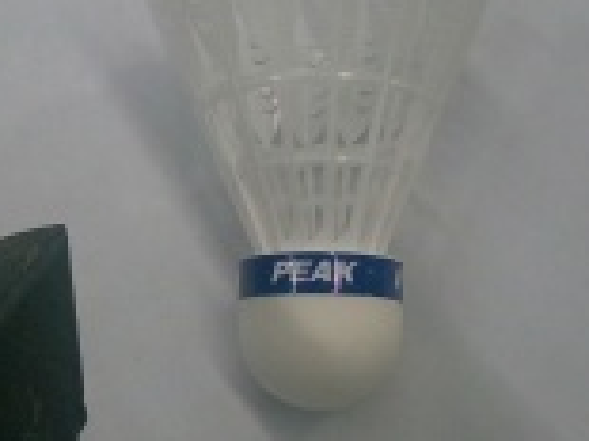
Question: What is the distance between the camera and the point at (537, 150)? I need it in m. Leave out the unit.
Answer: 0.158

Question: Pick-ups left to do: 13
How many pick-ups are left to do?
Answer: There are 13 pick-ups left to do.

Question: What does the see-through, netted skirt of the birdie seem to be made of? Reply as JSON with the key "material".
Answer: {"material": "plastic"}

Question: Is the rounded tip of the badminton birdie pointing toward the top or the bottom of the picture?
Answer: Toward the bottom

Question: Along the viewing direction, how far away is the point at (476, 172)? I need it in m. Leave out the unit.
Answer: 0.156

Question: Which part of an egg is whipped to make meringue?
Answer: The egg white

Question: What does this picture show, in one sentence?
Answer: A white shuttlecock with a blue band reading "PEAK" lies on a pale surface, with a dark object at the left edge.

